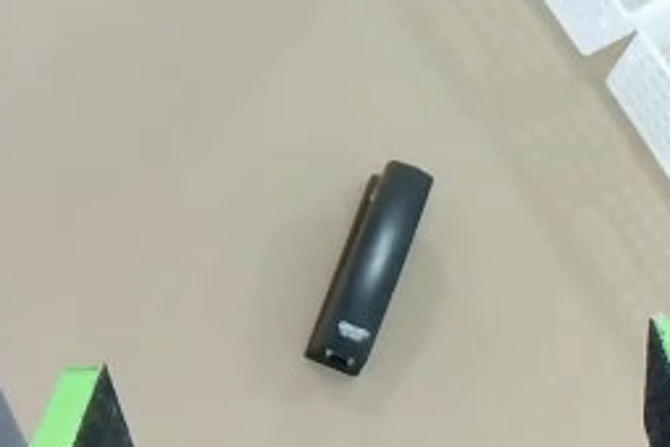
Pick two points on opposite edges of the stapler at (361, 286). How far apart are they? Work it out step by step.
True size ≈ 12.0 cm
Endpoints: (331, 369), (407, 164)
Size in pixels = sqrt((407 - 331)^2 + (369 - 164)^2) = 219 px
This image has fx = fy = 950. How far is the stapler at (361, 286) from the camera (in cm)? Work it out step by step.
Distance from the camera = focal length * true size / size in pixels = 950 * 12.0 / 219 = 52.1 cm
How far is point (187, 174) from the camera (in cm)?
55.8
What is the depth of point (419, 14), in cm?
63.4
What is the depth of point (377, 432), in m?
0.512
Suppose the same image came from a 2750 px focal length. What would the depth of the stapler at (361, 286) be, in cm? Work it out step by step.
Distance from the camera = focal length * true size / size in pixels = 2750 * 12.0 / 219 = 150.7 cm
